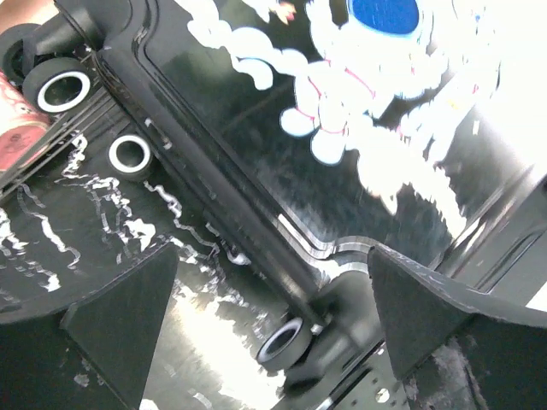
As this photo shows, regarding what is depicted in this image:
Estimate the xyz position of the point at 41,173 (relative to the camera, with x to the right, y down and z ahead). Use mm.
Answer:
(-303, -45, 429)

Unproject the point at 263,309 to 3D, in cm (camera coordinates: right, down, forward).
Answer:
(-1.5, 13.8, 45.1)

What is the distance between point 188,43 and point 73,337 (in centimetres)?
23.0

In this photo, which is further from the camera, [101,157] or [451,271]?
[101,157]

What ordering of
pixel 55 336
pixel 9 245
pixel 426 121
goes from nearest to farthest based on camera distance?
pixel 55 336 < pixel 426 121 < pixel 9 245

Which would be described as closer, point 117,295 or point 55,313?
point 55,313

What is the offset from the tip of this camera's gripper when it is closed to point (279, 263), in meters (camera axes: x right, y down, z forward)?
(0.005, 0.021, 0.093)

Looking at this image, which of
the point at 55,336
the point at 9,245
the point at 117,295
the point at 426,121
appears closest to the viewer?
the point at 55,336

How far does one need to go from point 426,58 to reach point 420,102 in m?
0.040

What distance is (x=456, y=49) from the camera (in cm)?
28.2

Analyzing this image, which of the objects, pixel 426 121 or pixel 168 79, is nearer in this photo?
pixel 168 79

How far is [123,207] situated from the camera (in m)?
0.440

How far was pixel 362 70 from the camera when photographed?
0.267m

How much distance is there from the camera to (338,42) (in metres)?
0.267

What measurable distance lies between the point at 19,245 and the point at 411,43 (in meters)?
0.492

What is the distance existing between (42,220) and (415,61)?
0.461 metres

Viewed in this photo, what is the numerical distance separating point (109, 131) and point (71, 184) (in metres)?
0.085

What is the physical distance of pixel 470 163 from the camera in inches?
10.59

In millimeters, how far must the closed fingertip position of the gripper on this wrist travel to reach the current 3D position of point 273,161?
110

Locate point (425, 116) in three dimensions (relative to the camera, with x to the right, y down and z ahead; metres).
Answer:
(0.122, -0.074, 0.269)

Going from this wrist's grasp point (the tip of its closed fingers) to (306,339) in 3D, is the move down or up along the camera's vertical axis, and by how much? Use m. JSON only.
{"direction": "down", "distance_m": 0.086}

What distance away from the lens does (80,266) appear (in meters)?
0.421

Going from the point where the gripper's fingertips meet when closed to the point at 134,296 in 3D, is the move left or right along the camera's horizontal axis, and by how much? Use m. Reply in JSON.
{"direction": "left", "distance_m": 0.043}

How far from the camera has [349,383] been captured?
45.5 centimetres

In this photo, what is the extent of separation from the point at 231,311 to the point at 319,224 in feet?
0.832

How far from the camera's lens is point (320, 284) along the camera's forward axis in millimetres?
242

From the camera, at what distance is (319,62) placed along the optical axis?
26.3cm
